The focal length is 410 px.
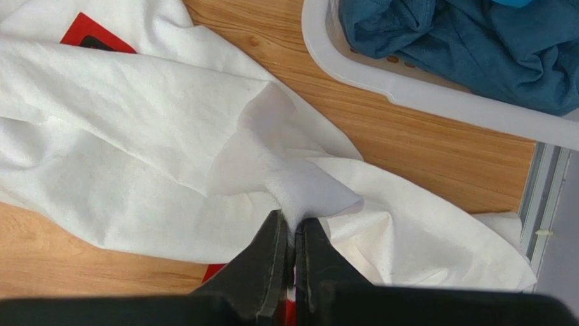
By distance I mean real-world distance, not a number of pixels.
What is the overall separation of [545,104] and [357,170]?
0.443 feet

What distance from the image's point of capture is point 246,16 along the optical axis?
340mm

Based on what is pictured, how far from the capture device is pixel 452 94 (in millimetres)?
246

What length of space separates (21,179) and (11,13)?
0.122m

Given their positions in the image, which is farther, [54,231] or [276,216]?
[54,231]

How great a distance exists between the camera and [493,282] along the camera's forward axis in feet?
1.073

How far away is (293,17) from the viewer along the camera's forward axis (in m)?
0.343

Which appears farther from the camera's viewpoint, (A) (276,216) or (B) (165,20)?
(B) (165,20)

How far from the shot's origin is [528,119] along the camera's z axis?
0.251 metres

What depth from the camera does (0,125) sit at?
0.927 feet

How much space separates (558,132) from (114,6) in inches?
12.53

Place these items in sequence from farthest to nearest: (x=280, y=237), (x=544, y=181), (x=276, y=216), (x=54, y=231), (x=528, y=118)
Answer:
1. (x=544, y=181)
2. (x=54, y=231)
3. (x=528, y=118)
4. (x=276, y=216)
5. (x=280, y=237)

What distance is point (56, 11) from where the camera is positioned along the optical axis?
30.3 cm

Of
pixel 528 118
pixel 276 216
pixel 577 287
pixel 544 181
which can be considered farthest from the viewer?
pixel 544 181

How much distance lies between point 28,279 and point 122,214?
0.105 meters

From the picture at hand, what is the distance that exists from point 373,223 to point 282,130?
0.101 metres

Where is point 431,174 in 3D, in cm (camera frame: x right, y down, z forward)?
(12.3, 1.0, 35.6)

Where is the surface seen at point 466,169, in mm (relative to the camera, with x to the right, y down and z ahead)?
(156, 5, 359)

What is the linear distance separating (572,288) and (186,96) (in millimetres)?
380

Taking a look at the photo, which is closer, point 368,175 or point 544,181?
point 368,175

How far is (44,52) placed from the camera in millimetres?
284

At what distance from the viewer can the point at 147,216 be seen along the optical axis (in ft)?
1.037

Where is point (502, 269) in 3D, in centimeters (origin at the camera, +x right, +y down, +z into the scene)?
(17.1, 8.5, 32.4)
